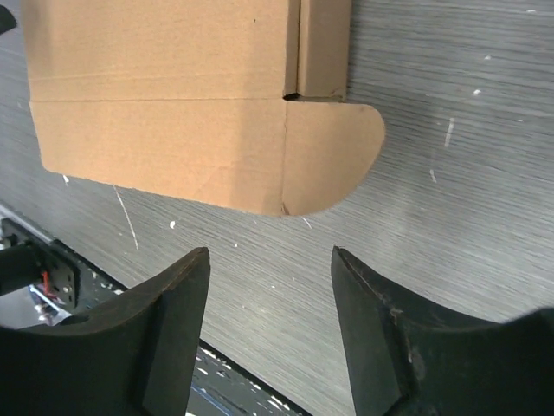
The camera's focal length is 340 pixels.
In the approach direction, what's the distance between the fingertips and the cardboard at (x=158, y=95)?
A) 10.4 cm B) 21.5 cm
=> A) 10.4 cm
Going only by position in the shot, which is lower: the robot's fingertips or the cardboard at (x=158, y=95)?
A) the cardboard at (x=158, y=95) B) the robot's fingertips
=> B) the robot's fingertips
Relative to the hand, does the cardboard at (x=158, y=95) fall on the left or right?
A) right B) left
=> B) left
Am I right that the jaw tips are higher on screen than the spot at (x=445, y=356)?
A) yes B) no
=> A) yes
